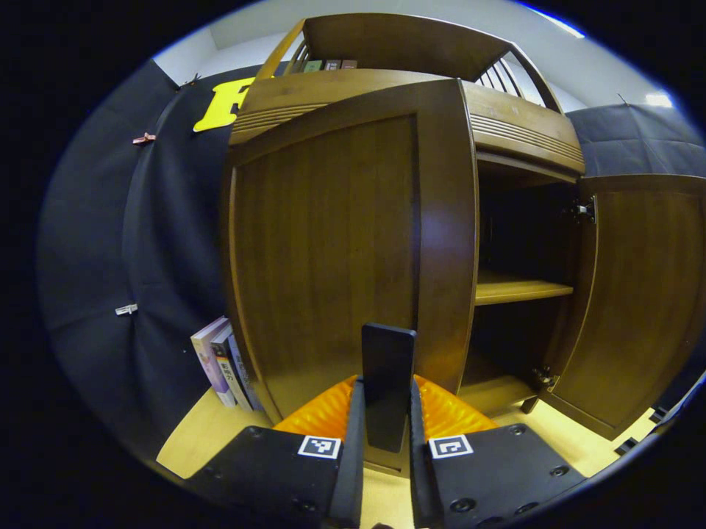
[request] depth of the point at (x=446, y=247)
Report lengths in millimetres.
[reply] Depth: 146 millimetres.
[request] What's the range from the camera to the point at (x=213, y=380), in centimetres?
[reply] That's 43.9 centimetres.
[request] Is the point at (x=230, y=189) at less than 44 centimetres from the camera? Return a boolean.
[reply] True
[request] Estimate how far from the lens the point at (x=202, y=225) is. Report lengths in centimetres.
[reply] Its depth is about 67.5 centimetres.
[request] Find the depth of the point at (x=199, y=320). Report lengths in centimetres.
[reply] Depth: 73.2 centimetres.
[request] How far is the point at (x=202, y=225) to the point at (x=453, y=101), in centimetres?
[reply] About 80.7 centimetres.
